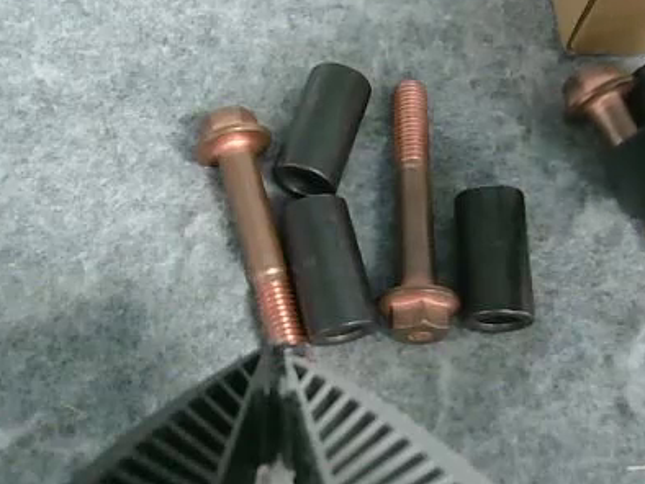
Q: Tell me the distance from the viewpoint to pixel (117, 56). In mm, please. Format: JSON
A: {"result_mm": 213}
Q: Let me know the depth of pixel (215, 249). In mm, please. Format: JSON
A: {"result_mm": 191}
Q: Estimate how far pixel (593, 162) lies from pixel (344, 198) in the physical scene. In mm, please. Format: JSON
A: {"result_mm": 70}
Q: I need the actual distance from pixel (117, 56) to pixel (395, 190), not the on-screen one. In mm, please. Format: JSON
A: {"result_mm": 90}
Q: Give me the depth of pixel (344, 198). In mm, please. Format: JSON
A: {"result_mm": 198}
